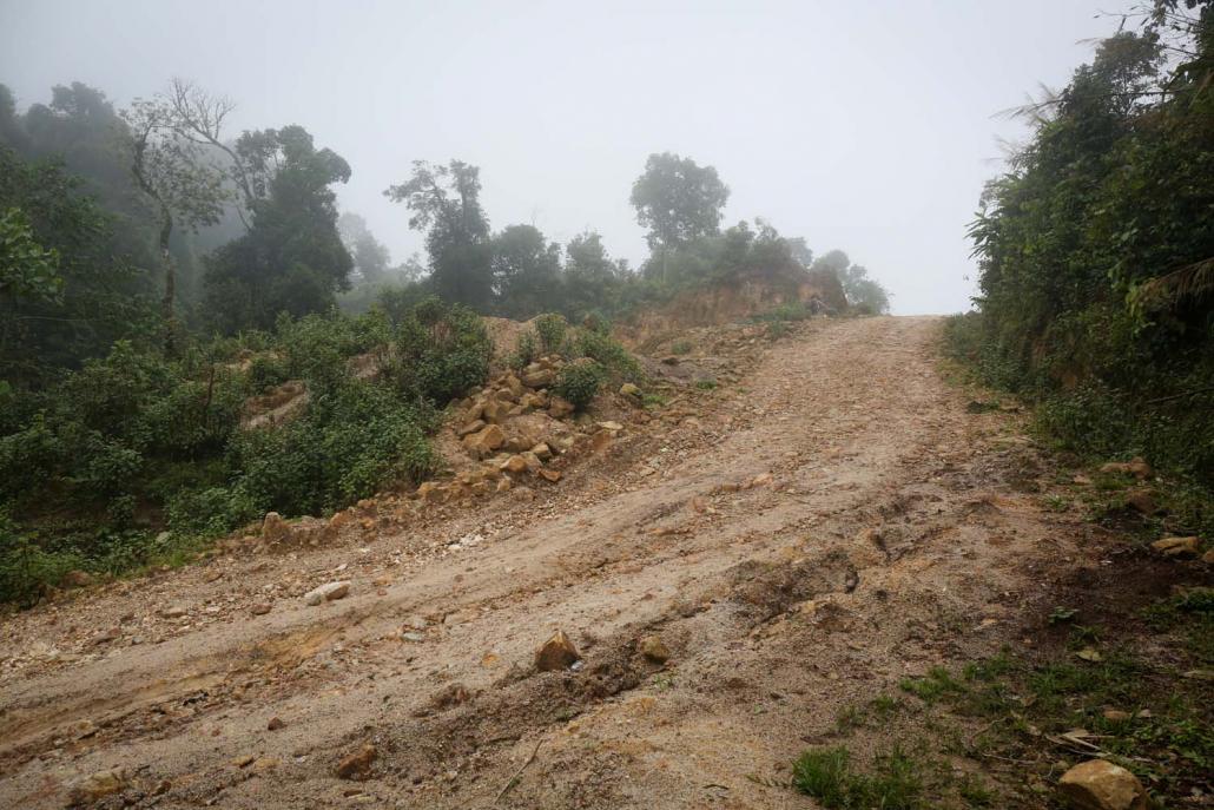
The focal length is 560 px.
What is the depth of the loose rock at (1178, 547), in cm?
405.5
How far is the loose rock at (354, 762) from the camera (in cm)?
283.0
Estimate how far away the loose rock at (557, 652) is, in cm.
356.6
